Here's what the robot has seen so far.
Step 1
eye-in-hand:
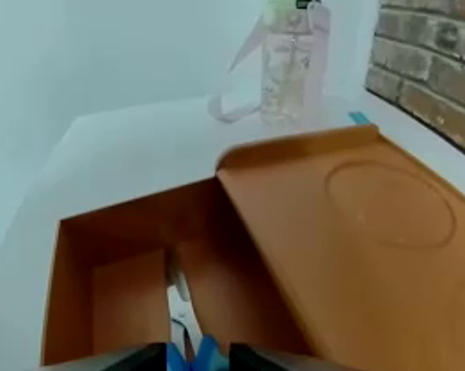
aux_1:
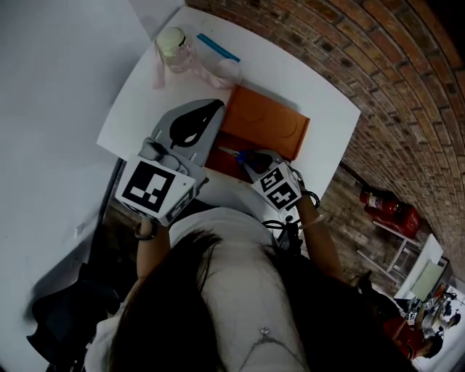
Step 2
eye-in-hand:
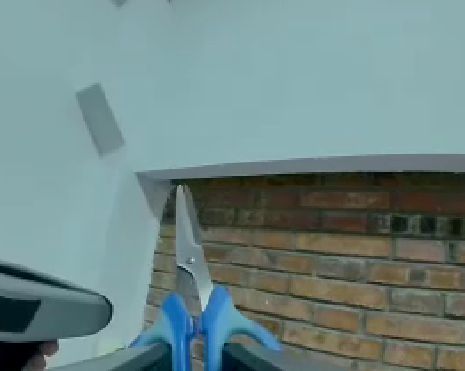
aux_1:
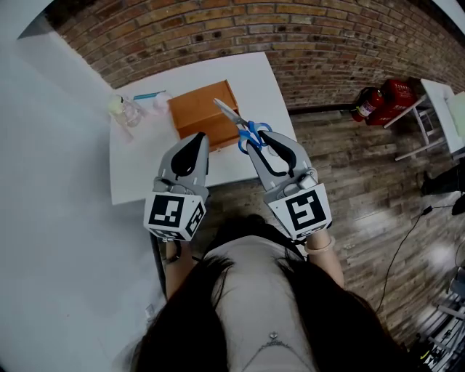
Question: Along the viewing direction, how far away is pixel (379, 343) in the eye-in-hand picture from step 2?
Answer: Pixel (379, 343) in the eye-in-hand picture from step 2 lies at roughly 51.0 centimeters from the camera.

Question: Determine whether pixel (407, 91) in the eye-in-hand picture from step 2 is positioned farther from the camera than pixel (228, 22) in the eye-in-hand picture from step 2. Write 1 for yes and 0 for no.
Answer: 0

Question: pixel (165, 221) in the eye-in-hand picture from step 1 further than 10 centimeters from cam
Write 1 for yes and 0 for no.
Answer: 1

